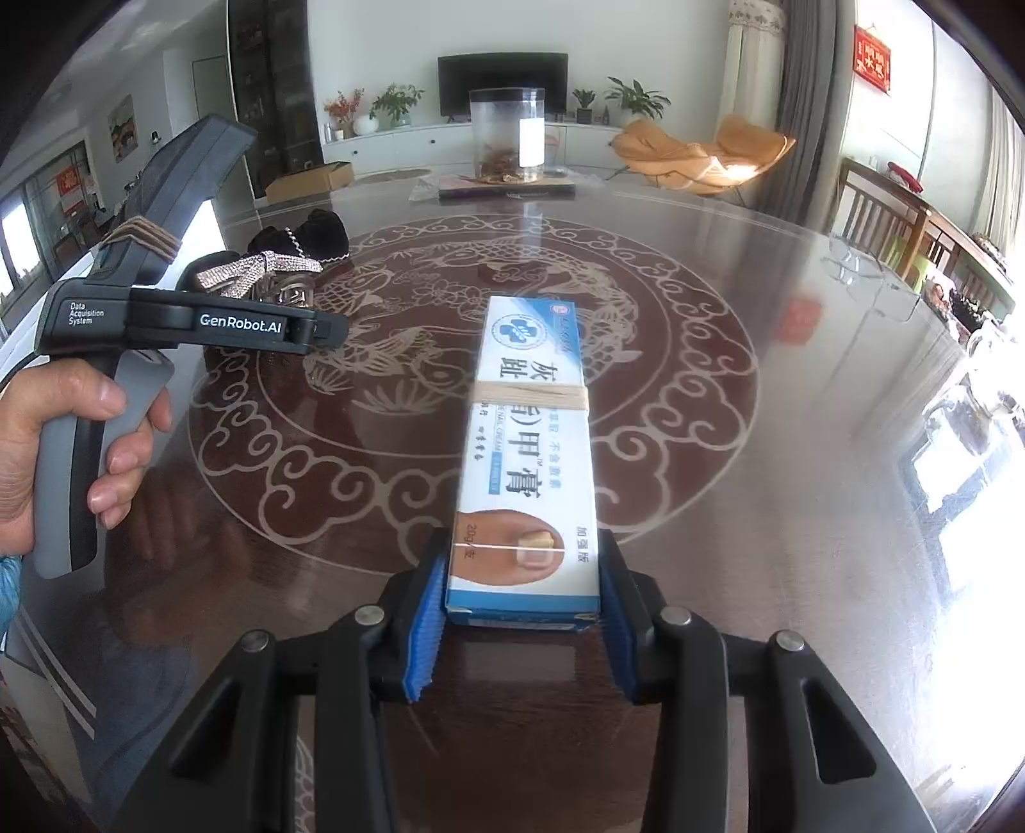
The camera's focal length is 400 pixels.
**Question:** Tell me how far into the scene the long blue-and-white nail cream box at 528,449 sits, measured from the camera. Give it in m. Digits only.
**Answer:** 0.125

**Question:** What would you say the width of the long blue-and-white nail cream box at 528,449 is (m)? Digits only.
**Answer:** 0.040

